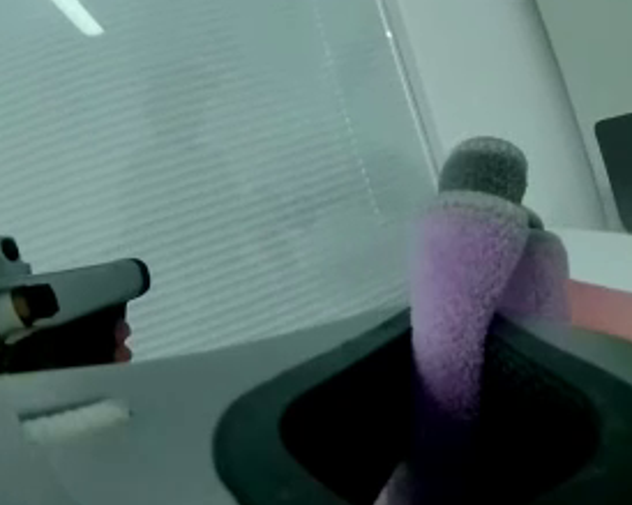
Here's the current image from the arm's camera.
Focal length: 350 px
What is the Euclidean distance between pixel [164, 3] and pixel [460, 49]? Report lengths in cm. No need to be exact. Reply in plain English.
That's roughly 68 centimeters.
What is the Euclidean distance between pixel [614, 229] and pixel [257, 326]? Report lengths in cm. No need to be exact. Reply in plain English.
That's roughly 88 centimeters.
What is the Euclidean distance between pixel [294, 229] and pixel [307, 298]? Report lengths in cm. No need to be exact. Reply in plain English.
That's roughly 14 centimeters.
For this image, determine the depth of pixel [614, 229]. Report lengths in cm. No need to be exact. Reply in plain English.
Approximately 69 centimeters.
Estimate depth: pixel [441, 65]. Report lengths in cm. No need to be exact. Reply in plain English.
The depth is 68 centimeters.
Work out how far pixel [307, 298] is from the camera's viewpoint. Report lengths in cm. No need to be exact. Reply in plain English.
Pixel [307, 298] sits about 76 centimeters away.
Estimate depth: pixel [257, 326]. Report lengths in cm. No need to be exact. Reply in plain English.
I'd estimate 76 centimeters.
